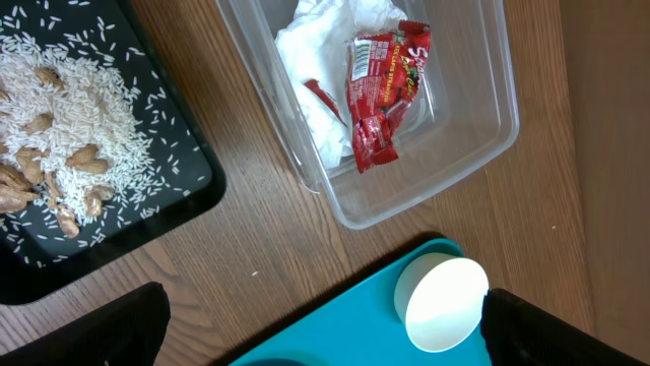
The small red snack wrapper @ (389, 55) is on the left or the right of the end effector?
Right
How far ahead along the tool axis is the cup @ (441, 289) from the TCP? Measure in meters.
0.217 m
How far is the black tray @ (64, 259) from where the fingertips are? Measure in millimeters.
285 mm
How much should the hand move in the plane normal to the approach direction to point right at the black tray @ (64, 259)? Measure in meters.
0.220 m to the left, 0.106 m down
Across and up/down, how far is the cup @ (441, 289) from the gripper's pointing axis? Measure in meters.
0.132 m to the right, 0.203 m down
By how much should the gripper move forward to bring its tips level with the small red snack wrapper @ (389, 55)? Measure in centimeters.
21.6 cm
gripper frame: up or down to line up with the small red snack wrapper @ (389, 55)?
Up
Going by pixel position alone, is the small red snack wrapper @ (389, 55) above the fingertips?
Yes
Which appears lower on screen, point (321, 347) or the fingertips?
Point (321, 347)
